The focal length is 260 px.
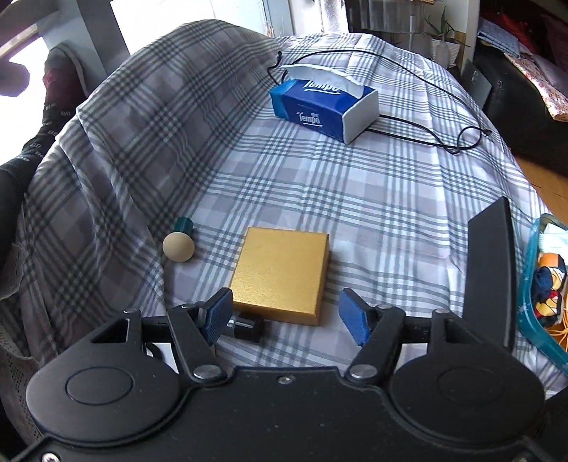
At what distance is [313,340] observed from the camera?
0.759 feet

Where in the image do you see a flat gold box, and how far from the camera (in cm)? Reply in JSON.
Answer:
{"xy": [284, 273], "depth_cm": 23.9}

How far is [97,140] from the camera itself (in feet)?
0.75

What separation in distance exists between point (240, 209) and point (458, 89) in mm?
581

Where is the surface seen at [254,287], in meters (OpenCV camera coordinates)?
(-0.029, 0.050, 0.235)

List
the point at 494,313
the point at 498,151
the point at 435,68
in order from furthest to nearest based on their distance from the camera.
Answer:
1. the point at 435,68
2. the point at 498,151
3. the point at 494,313

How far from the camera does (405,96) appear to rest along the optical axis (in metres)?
0.45

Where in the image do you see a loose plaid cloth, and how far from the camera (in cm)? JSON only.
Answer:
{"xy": [135, 141], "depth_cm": 28.0}

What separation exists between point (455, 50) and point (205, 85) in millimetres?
1093

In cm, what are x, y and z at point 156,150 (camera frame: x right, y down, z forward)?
(-17.0, -10.5, 30.7)

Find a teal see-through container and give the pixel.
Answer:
(533, 284)

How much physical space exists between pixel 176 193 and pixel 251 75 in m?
0.32

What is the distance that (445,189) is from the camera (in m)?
0.30

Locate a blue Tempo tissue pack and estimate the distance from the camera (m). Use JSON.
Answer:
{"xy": [325, 106], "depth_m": 0.352}

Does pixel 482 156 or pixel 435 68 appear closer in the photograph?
pixel 482 156

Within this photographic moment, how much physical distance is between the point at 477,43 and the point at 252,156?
1.28 m

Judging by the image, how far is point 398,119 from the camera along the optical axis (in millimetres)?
400

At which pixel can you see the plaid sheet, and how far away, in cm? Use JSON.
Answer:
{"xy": [373, 198], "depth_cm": 31.5}

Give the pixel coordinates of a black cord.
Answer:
(454,149)

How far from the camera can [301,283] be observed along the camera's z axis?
23.2 centimetres

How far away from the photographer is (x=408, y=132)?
381mm

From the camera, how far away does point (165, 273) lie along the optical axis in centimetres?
29.6

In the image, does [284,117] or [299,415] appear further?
[284,117]
